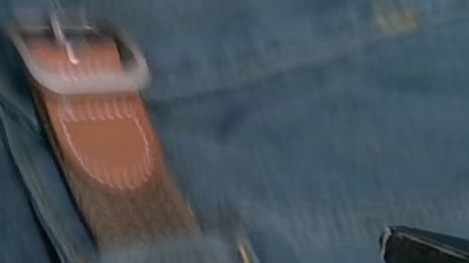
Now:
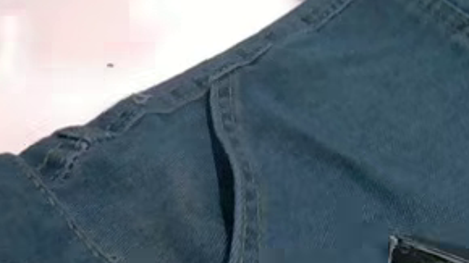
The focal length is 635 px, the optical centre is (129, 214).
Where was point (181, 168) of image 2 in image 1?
out of view
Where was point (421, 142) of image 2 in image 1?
out of view
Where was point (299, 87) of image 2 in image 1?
out of view
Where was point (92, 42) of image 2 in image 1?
out of view
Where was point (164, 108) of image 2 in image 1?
out of view
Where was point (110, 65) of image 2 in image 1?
out of view
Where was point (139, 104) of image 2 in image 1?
out of view
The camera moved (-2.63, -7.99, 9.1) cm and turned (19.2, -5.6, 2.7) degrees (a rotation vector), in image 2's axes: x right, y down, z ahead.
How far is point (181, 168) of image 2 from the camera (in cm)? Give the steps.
Match in image 1: out of view, so can't triangulate
Estimated depth ~ 21.9 cm
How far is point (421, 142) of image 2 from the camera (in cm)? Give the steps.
Match in image 1: out of view, so can't triangulate
Estimated depth ~ 23.7 cm
